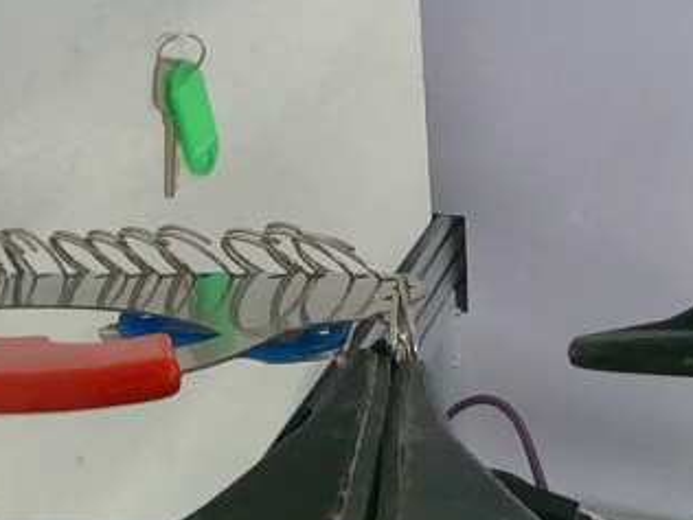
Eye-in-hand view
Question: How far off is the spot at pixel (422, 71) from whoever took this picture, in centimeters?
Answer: ~59.0 centimeters.

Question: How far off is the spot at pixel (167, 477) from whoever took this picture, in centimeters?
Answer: ~36.4 centimeters.

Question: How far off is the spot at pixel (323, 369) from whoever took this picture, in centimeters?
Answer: ~49.6 centimeters.

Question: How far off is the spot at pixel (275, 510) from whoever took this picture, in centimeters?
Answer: ~8.3 centimeters.

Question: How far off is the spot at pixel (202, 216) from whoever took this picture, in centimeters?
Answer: ~36.5 centimeters.

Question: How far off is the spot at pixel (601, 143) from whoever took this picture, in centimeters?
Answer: ~62.2 centimeters.

